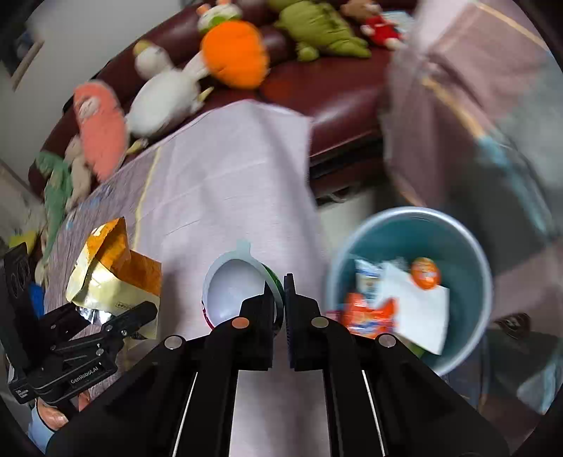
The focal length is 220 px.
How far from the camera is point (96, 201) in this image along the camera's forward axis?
47.7 cm

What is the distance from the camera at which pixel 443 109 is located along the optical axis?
8.07 inches

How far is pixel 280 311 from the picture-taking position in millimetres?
108

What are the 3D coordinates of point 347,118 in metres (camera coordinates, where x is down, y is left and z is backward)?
(-0.268, -0.171, -0.466)

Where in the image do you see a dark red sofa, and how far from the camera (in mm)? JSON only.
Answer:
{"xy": [338, 91], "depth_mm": 482}

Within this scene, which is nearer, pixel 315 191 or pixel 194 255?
pixel 194 255

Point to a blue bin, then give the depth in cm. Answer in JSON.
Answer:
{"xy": [461, 246], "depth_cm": 22.6}

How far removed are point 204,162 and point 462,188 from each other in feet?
1.379

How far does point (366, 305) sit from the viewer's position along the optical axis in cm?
20.5

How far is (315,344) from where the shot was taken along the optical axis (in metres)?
0.072

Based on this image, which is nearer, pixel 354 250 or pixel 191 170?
pixel 354 250

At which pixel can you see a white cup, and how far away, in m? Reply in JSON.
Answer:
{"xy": [233, 288], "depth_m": 0.128}

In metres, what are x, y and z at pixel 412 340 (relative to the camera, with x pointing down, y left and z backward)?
(0.144, -0.170, -0.208)

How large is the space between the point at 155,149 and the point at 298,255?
1.551 ft

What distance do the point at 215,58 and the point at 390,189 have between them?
840mm

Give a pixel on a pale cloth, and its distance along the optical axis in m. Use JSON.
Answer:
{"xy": [228, 175], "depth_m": 0.313}

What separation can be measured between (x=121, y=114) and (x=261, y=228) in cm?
97.3

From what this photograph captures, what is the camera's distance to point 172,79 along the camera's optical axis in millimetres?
530

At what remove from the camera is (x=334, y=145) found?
492mm

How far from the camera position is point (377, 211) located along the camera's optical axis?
743mm

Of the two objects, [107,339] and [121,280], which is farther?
[121,280]
